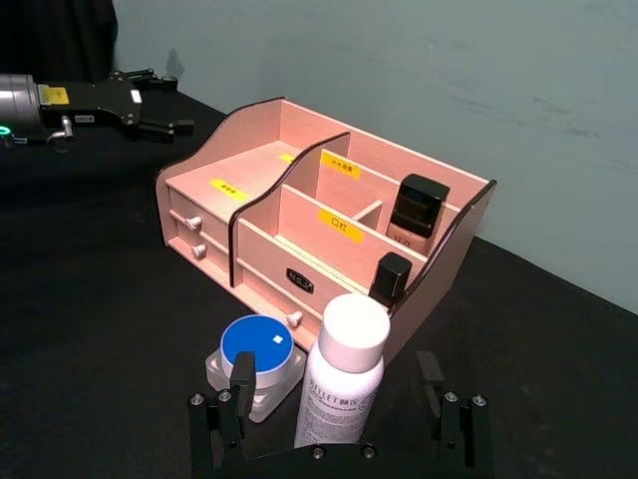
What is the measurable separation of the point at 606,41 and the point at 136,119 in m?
0.483

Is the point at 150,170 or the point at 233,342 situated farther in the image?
the point at 150,170

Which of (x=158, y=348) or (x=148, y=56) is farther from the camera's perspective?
(x=148, y=56)

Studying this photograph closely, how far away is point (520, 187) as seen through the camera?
1.604ft

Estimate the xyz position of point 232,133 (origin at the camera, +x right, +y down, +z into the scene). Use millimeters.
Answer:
(-96, -122, 448)

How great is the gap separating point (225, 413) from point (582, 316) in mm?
439

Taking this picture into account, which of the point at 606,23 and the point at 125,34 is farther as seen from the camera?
the point at 125,34

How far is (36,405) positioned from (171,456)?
11.2 cm

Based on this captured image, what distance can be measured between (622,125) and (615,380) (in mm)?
255

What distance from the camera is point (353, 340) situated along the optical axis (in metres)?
0.191

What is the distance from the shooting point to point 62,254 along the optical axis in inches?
16.43

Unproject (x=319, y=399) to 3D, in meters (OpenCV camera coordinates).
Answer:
(0.002, 0.088, 0.215)

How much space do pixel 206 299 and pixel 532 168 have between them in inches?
15.98

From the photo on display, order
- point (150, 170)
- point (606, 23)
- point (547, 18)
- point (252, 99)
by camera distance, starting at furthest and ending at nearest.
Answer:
1. point (252, 99)
2. point (150, 170)
3. point (547, 18)
4. point (606, 23)

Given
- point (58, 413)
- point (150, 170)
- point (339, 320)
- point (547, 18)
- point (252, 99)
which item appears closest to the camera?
point (339, 320)

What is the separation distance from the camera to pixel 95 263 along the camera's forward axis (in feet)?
1.351

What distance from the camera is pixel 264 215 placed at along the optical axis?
15.03 inches

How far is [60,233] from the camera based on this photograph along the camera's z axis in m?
0.445

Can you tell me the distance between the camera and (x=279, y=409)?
30.9cm

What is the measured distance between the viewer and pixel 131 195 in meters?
0.521

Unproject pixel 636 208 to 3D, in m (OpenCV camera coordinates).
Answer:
(0.346, -0.034, 0.420)

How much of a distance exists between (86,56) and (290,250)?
2.949ft

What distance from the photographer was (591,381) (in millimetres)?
361
